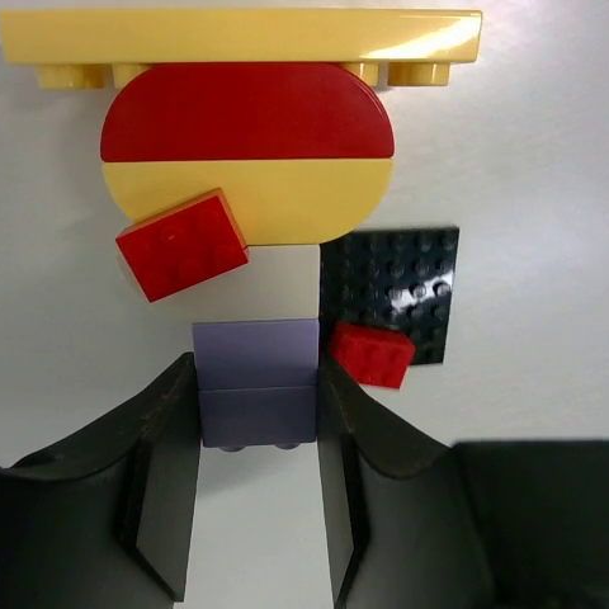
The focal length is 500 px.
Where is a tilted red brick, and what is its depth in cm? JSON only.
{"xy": [183, 244], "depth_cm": 10.4}
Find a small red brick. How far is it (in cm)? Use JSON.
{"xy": [371, 354], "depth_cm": 15.3}
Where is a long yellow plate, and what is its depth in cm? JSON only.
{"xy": [240, 36], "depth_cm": 9.7}
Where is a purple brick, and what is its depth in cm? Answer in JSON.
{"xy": [256, 381], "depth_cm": 13.2}
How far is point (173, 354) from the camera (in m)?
0.16
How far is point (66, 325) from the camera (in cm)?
15.2
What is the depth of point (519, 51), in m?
0.14
